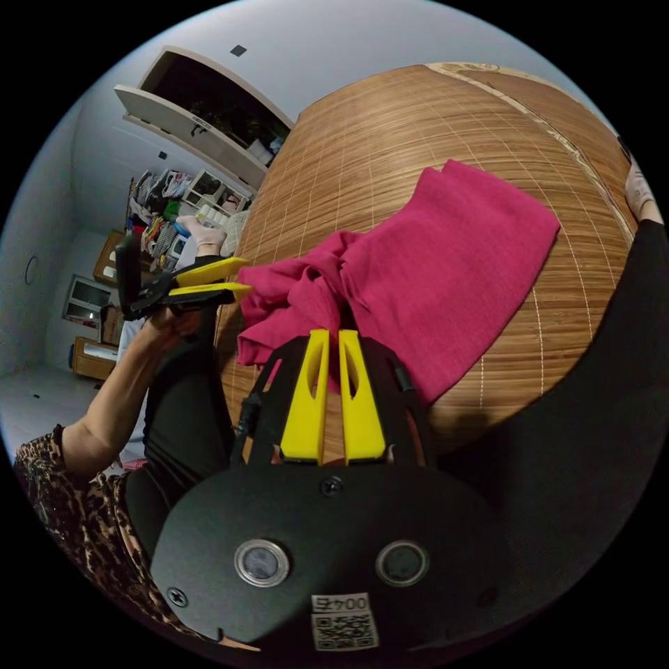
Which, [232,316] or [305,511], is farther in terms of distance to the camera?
[232,316]

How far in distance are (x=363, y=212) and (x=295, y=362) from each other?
0.28 meters

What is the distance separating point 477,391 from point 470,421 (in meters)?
0.03

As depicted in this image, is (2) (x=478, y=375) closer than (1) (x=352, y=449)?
No

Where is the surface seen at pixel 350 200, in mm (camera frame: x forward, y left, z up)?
(286, -28, 239)

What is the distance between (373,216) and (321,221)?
10.5 centimetres

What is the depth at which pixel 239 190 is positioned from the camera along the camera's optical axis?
6.552 feet

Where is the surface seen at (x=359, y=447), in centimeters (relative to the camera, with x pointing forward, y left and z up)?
(6.1, -0.9, -3.7)

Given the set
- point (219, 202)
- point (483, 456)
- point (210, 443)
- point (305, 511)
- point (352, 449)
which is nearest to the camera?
point (305, 511)

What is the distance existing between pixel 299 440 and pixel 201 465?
0.35 meters

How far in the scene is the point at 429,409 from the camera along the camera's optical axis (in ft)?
0.57

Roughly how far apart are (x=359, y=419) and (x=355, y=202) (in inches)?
13.17

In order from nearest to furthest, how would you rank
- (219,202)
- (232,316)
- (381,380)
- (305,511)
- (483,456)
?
1. (305,511)
2. (381,380)
3. (483,456)
4. (232,316)
5. (219,202)

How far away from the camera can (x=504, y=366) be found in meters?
0.14

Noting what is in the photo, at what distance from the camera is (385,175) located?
257mm

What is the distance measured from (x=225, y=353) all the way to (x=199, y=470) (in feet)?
0.82

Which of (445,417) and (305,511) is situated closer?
(305,511)

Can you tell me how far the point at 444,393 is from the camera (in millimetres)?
168

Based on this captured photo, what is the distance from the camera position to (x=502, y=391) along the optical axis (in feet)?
0.46

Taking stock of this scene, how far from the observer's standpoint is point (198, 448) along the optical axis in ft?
0.89

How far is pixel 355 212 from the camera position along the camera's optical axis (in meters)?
0.28

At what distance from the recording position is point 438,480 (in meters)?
0.04

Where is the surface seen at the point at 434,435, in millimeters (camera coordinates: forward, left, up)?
(167, -101, -96)
